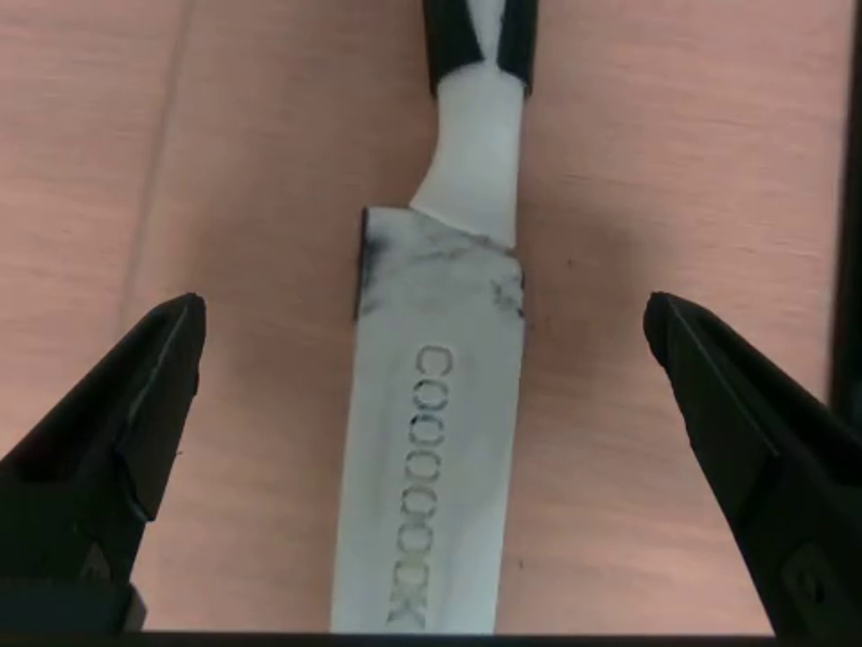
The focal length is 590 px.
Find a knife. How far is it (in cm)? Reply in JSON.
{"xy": [442, 275], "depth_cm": 14.2}
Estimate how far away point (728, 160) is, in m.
0.181
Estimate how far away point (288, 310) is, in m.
0.177
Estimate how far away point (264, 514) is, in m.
0.169
